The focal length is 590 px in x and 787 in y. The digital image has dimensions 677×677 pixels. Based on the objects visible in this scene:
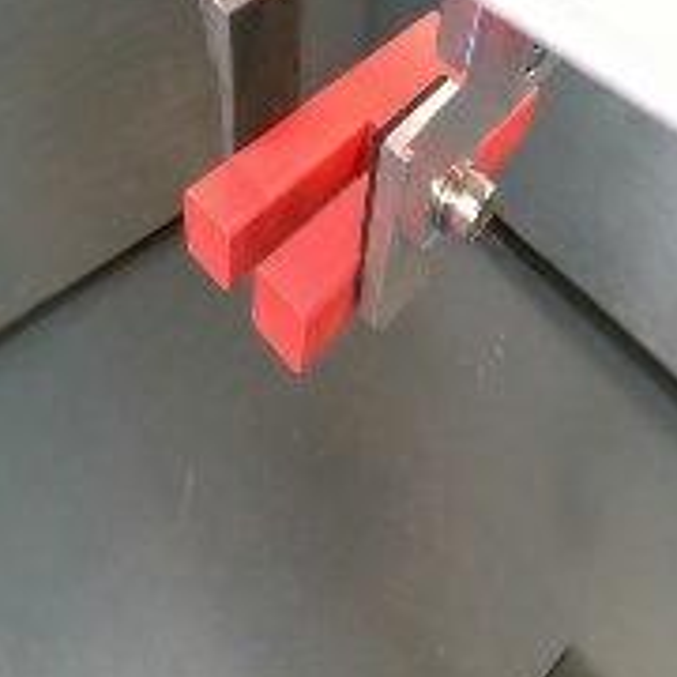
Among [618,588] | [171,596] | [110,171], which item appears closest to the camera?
[171,596]

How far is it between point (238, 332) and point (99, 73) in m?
0.10

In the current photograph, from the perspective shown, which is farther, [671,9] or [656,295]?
[656,295]

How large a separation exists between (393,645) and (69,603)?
4.38 inches

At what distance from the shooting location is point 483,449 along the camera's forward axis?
0.24 metres

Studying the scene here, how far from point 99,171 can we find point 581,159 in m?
0.22

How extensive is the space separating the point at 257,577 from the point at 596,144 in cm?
20.3

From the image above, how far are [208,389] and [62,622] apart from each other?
0.09 meters

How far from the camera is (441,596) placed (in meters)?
0.21

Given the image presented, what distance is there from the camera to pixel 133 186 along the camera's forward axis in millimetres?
261

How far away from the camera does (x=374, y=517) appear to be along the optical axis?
0.22m

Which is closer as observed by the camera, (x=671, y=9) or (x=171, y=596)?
(x=671, y=9)

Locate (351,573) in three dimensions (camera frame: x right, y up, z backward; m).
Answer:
(0.004, -0.063, -0.211)

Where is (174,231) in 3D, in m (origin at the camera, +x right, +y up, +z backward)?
(-0.079, 0.039, -0.279)

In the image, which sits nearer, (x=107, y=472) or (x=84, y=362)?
(x=107, y=472)

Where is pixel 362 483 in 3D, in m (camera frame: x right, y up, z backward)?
(0.009, -0.042, -0.228)

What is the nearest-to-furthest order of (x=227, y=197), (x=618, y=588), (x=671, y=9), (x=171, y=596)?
(x=671, y=9) < (x=227, y=197) < (x=171, y=596) < (x=618, y=588)

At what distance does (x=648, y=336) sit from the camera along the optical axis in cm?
25.9

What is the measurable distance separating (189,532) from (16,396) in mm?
86

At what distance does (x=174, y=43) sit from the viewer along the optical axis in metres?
0.27

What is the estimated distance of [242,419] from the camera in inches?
9.26

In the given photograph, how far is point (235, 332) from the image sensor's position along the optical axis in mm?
255

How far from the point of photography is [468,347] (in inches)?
10.41
